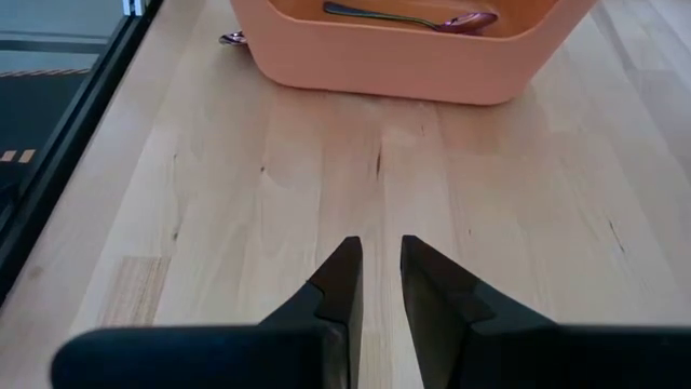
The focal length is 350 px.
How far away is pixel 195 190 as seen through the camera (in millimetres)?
255

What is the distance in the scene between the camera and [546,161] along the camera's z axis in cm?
27.2

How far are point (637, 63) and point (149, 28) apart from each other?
1.578 ft

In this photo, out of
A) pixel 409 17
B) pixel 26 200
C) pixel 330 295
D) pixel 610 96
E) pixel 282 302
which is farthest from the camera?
pixel 409 17

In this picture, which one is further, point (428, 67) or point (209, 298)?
point (428, 67)

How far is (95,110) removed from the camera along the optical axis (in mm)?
292

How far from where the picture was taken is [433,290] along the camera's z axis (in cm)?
7.3

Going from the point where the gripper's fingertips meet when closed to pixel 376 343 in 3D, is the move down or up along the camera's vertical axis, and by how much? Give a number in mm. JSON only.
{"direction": "down", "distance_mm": 68}

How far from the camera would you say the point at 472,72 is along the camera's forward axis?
26.7cm

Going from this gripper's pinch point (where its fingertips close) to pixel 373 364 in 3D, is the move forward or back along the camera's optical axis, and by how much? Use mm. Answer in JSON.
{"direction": "forward", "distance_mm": 88}

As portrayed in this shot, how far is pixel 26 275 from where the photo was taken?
0.22 meters

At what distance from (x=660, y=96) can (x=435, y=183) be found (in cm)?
23.3

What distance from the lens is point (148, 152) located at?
272 mm

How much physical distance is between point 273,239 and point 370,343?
90 mm

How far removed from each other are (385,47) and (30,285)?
279 mm

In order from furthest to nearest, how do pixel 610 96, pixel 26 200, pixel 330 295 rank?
1. pixel 610 96
2. pixel 26 200
3. pixel 330 295

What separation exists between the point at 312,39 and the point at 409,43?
0.228ft

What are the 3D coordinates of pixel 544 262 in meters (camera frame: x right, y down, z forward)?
(0.132, 0.045, 0.230)

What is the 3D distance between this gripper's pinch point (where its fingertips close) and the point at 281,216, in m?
0.15

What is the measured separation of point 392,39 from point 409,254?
0.643 ft

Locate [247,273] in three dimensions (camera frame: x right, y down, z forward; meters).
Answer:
(-0.061, 0.051, 0.223)

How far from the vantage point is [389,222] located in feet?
0.80

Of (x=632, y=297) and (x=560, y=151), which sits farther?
(x=560, y=151)

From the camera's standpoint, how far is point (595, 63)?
1.093 feet

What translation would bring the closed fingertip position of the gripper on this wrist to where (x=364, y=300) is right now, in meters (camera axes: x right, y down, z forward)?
(0.002, 0.047, 0.106)

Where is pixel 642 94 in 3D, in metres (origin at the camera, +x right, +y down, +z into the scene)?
(0.268, -0.089, 0.312)
